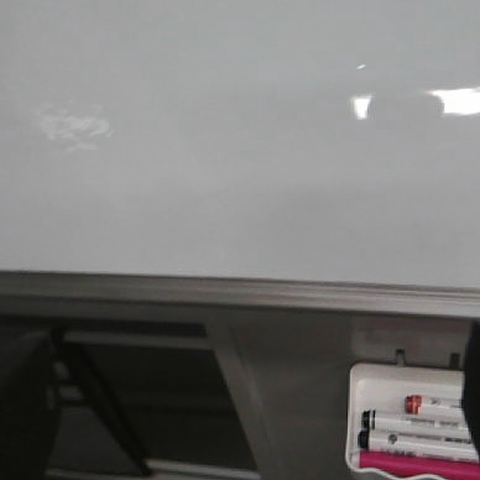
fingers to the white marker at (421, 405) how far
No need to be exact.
Distance is 15 in.

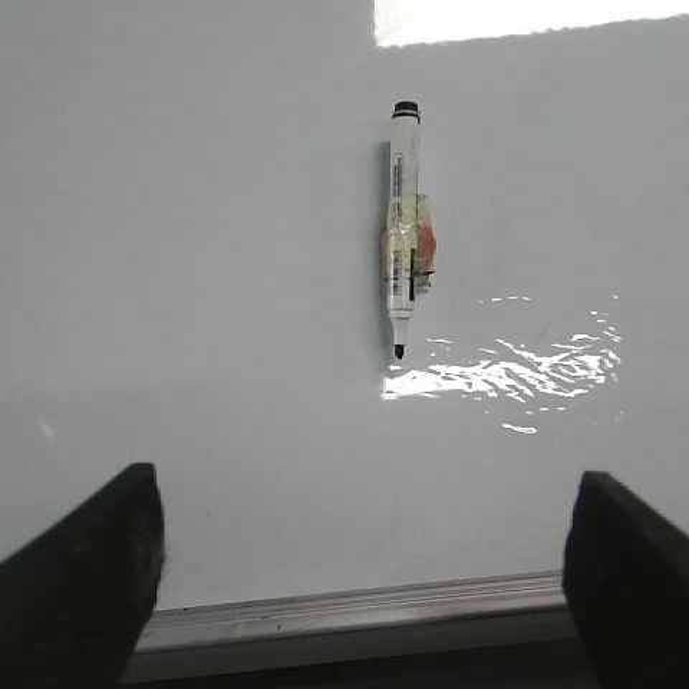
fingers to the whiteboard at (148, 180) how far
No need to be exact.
Distance is 13 in.

